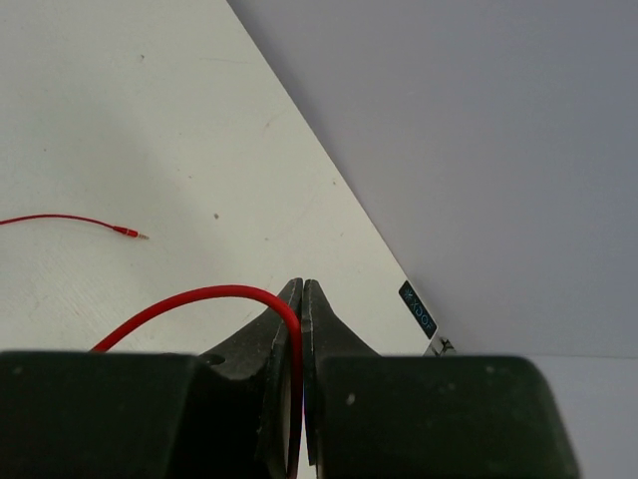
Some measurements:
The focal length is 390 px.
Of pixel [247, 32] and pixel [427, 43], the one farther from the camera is pixel [247, 32].
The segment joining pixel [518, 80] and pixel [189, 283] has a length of 419 millimetres.
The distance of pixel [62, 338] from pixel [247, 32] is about 471 millimetres.
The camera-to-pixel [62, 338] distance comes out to 365 millimetres.
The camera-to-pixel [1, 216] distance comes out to 355 millimetres.
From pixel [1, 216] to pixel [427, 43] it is 466 millimetres.
